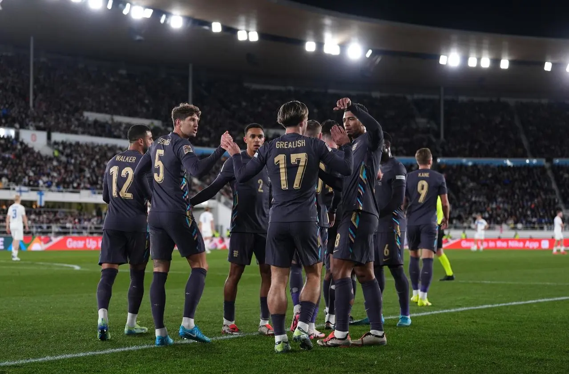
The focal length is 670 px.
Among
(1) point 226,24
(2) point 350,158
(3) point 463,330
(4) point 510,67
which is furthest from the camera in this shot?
(4) point 510,67

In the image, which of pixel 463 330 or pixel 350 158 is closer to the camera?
pixel 350 158

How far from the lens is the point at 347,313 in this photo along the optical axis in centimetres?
611

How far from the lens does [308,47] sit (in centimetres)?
3816

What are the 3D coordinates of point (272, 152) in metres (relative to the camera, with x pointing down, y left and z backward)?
(-0.30, 0.11, -5.90)

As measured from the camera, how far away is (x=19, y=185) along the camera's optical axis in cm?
3534

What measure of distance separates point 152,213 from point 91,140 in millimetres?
37034

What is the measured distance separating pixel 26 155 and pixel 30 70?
202 inches

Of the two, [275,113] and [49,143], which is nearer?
[49,143]

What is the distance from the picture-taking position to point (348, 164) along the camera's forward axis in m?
5.78

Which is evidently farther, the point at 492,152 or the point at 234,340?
the point at 492,152

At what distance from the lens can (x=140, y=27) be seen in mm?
35844

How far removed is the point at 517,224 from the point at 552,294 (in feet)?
118

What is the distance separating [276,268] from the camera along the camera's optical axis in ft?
19.3

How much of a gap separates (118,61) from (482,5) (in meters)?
24.8

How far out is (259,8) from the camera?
32.5 metres

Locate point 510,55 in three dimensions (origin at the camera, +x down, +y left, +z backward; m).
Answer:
(-8.17, -14.10, -41.75)

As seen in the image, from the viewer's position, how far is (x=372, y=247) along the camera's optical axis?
6.28 meters

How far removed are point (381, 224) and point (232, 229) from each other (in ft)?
5.74

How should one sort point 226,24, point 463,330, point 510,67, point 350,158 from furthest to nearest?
1. point 510,67
2. point 226,24
3. point 463,330
4. point 350,158

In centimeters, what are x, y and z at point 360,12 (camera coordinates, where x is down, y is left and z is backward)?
(-893, -387, -3422)

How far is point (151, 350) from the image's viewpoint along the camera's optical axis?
5.89 metres

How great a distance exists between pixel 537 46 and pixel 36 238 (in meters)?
29.4
